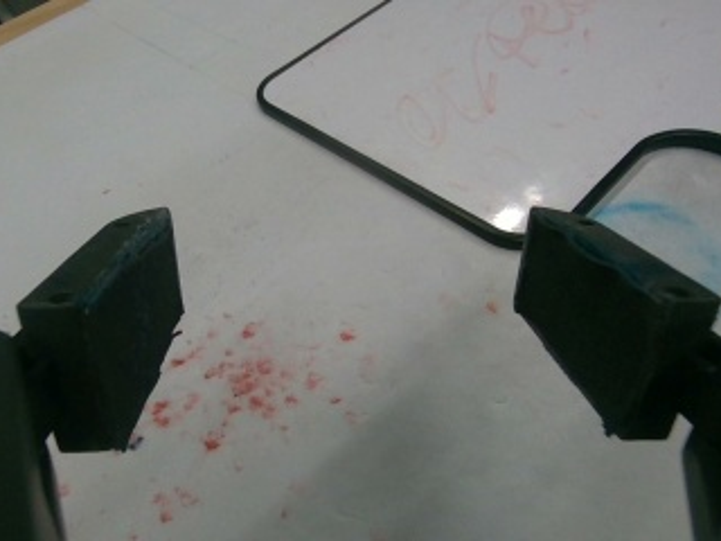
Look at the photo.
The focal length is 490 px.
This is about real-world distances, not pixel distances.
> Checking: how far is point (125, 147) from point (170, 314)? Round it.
0.16 metres
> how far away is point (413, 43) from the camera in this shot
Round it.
0.24 metres
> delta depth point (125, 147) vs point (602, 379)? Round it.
0.14 metres
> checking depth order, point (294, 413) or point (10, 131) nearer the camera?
Point (294, 413)
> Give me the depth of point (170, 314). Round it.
0.10 metres
